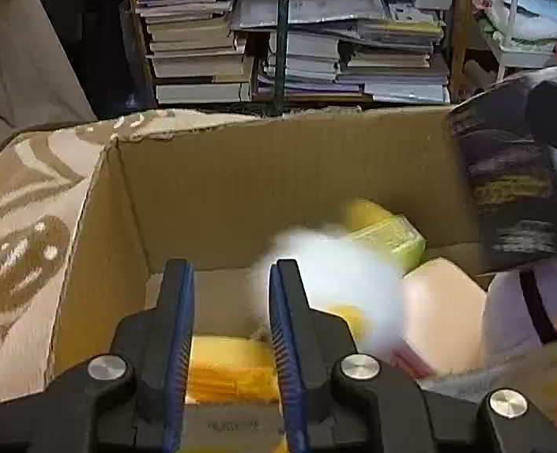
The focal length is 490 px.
Is the point at (302, 162) at less than 16 cm from the camera? (yes/no)
No.

The point at (35, 244) or the open brown cardboard box at (239, 160), farther from camera? (Use None if it's out of view.)
The point at (35, 244).

